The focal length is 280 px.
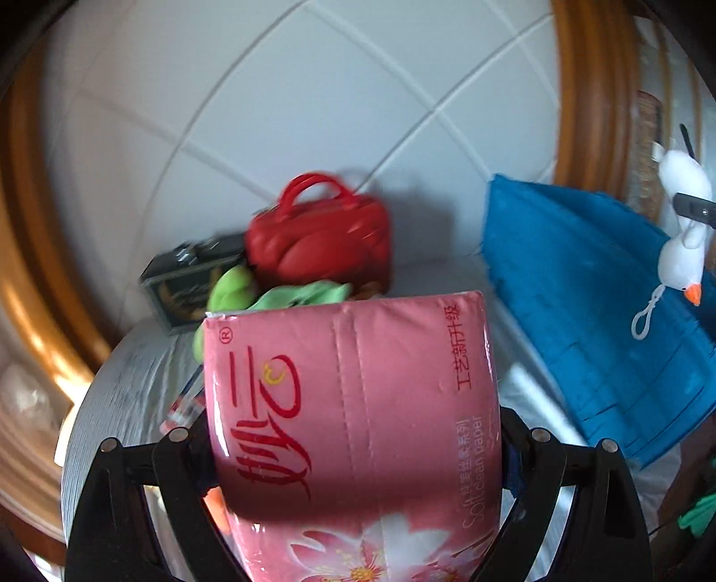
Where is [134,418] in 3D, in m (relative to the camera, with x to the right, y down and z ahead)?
(-0.457, 0.237, 0.388)

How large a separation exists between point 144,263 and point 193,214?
205 mm

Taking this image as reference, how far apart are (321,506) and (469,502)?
46 millimetres

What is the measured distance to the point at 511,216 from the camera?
0.430m

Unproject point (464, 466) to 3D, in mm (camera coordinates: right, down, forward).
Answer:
(33, 50, 68)

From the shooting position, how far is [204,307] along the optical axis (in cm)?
55.8

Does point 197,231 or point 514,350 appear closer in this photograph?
point 514,350

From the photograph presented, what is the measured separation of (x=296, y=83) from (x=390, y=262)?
17.78 inches

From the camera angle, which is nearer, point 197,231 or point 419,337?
point 419,337

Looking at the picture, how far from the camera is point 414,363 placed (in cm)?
7.7

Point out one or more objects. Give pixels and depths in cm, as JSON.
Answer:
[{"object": "pink tissue pack", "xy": [349, 394], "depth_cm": 7.4}, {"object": "blue bin", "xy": [581, 291], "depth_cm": 27.7}]

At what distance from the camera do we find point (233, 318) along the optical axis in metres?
0.079

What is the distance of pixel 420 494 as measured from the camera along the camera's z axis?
66mm

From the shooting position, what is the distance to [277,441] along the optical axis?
0.070m

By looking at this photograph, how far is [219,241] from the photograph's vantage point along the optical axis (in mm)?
549

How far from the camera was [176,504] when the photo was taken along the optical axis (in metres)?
0.042

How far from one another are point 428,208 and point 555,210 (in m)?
0.397
